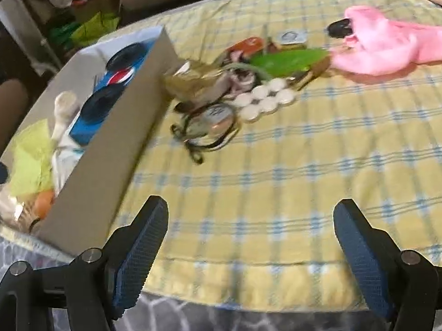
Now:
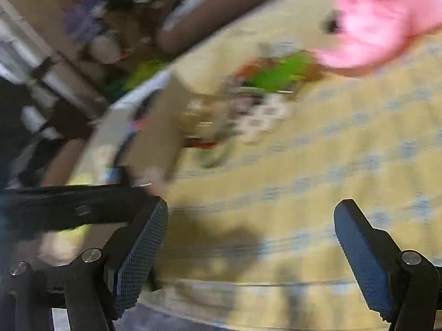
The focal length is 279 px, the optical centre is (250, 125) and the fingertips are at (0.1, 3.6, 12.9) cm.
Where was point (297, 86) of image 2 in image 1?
[306, 77]
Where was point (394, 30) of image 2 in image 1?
[404, 54]
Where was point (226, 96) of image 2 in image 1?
[225, 69]
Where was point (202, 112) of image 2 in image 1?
[200, 80]
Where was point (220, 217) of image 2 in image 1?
[215, 192]
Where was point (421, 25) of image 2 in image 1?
[425, 57]
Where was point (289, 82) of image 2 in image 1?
[301, 72]
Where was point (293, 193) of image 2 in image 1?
[301, 177]
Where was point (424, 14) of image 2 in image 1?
[429, 48]
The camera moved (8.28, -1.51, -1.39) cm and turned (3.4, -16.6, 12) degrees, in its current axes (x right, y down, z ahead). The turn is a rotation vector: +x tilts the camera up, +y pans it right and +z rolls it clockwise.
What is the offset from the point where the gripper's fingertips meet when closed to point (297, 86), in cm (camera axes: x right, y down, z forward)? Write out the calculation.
In image 1: (306, 77)
Lens distortion: small
With the camera's turn undone = (306, 77) rotated by (-3.4, 16.6, -12) degrees = (385, 69)
Shift in x = 385 - 297 = 88 px
Pixels from centre = 385 - 250 = 135 px
Depth = (focal length * move right - pixels from centre * move ahead) / shift = (279 * 8.28 - 135 * (-1.39)) / 88 = (2310.12 - (-187.65)) / 88 = 2497.77 / 88 = 28.4 cm
Right of the camera = (x - centre x) * depth / focal length = (297 - 250) * 28.4 / 279 = 4.8 cm
Down from the camera = (y - centre y) * depth / focal length = (86 - 125) * 28.4 / 279 = -4.0 cm
Offset = (right, down, depth) - fingertips = (4.8, -4.0, 28.4) - (0.1, 3.6, 12.9) = (4.7, -7.6, 15.5) cm
Is that point where the fingertips would close? no
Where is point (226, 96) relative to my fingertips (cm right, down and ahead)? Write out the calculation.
In image 1: (225, 69)
Lens distortion: small
With the camera's turn undone = (225, 69) rotated by (-3.4, 16.6, -12) degrees = (296, 83)
Shift in x = 296 - 226 = 70 px
Pixels from centre = 296 - 250 = 46 px
Depth = (focal length * move right - pixels from centre * move ahead) / shift = (279 * 8.28 - 46 * (-1.39)) / 70 = (2310.12 - (-63.94)) / 70 = 2374.06 / 70 = 33.9 cm
Right of the camera = (x - centre x) * depth / focal length = (226 - 250) * 33.9 / 279 = -2.9 cm
Down from the camera = (y - centre y) * depth / focal length = (96 - 125) * 33.9 / 279 = -3.5 cm
Offset = (right, down, depth) - fingertips = (-2.9, -3.5, 33.9) - (0.1, 3.6, 12.9) = (-3.0, -7.1, 21.0) cm
Is that point where the fingertips would close? no
